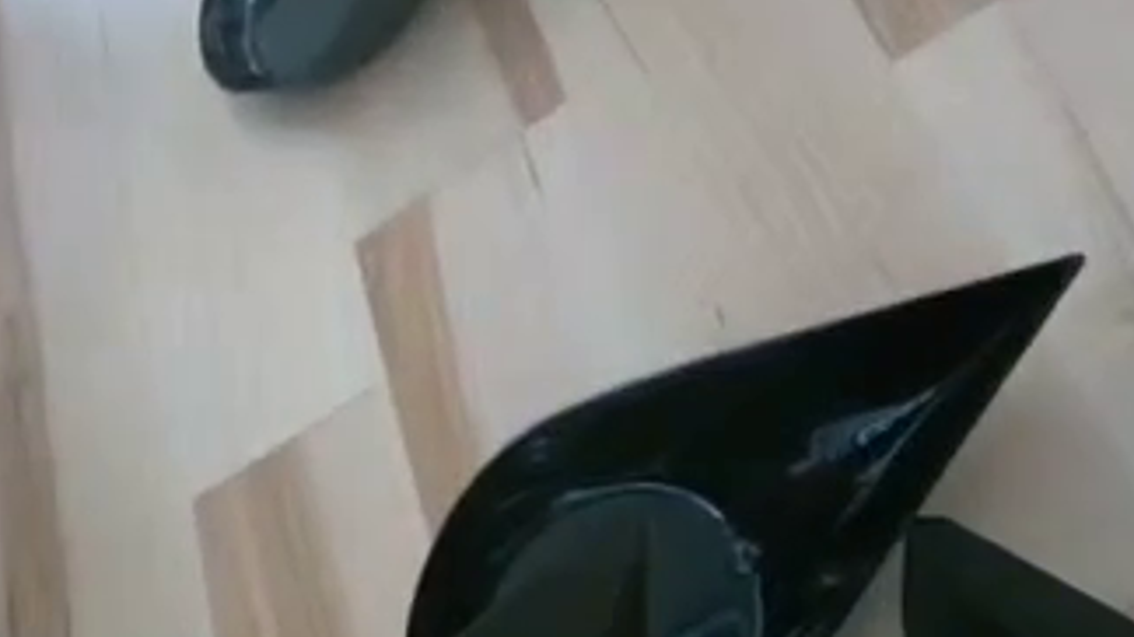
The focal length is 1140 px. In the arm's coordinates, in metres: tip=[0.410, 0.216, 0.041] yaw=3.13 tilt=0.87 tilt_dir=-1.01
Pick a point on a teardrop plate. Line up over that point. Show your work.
Teardrop plate: pixel (740, 519)
Going straight down, the gripper lands at: (843, 579)
Error right in the image ≈ -0.012 m
Error up in the image ≈ 0.008 m
Image right, in the arm's axes = (cos(yaw), sin(yaw)) = (cos(3.13), sin(3.13)) = (-1.000, 0.012)
Image up, in the arm's axes = (-sin(yaw), cos(yaw)) = (-0.012, -1.000)
Move = error right × image right + error up × image up = -0.012 × (-1.000, 0.012) + 0.008 × (-0.012, -1.000) = (0.012, -0.008) m
Goal = tip + move = (0.410, 0.216) + (0.012, -0.008) = (0.422, 0.208) m
Distance to move = √(0.012² + (-0.008)²) = 0.014 m
Lined up before the move (within 0.02 m)? 0.014 < 0.02, so yes
